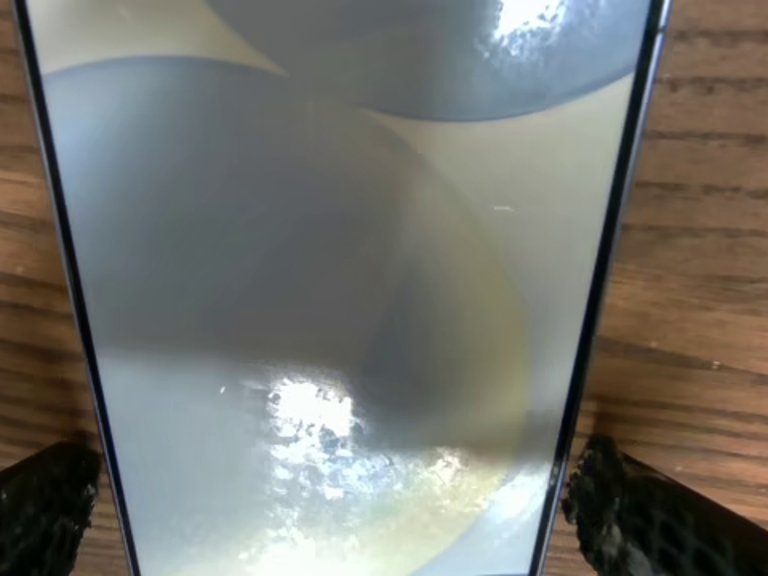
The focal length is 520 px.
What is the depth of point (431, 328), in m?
0.082
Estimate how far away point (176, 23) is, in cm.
6.3
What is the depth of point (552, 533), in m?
0.100
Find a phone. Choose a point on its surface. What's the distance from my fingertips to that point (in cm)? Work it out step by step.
Where the fingertips would meet: at (336, 473), depth ≈ 9.5 cm
Phone: at (338, 165), depth ≈ 7.3 cm
Ahead = object depth − fingertip depth = 7.3 − 9.5 = -2.2 cm
Right of the fingertips ≈ 0.0 cm
Down from the fingertips ≈ -5.1 cm
Distance = √(ahead² + right² + down²) = √((-2.2)² + 0.0² + (-5.1)²) = 5.6 cm
